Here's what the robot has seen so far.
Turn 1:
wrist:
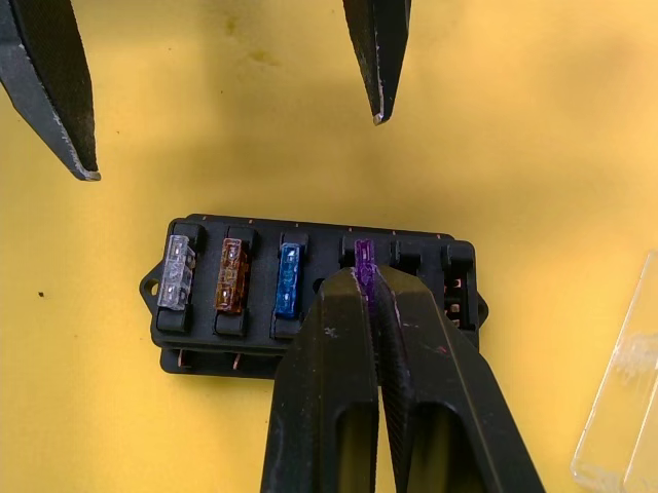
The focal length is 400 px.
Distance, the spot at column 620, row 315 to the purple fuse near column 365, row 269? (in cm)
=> 10.8 centimeters
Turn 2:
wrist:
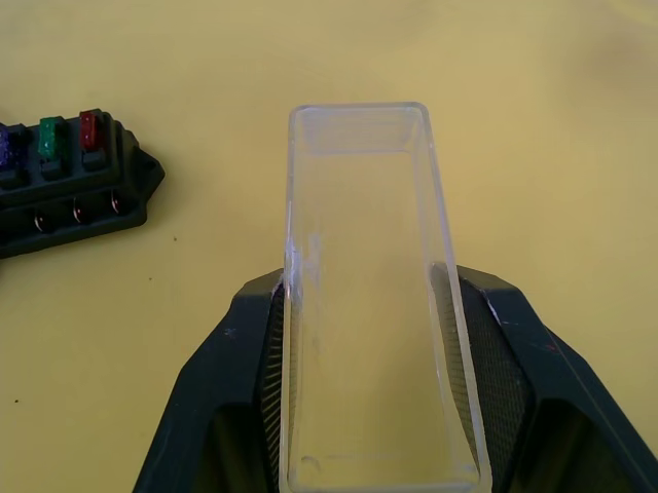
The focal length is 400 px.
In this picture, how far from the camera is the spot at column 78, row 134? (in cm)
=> 15.2 centimeters
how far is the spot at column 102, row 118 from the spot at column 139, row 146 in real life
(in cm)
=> 2.6 centimeters
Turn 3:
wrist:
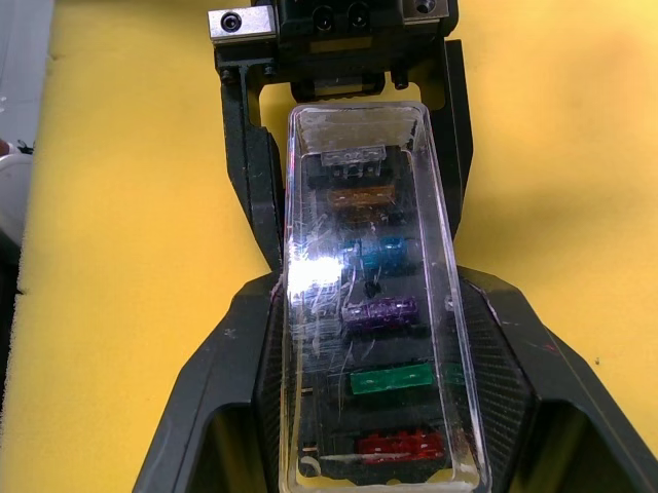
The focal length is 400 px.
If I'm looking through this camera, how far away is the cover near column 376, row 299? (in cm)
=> 9.1 centimeters
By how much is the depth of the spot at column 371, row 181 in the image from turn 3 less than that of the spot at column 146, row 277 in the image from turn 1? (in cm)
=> 2.3 centimeters
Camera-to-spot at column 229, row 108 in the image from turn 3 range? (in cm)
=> 12.3 centimeters
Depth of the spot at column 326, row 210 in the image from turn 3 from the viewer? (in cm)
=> 10.2 centimeters
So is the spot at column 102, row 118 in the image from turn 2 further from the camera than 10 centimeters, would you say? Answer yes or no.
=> yes
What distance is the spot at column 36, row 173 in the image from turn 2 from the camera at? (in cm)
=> 14.5 centimeters
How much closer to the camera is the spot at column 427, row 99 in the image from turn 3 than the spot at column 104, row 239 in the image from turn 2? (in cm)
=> 2.7 centimeters
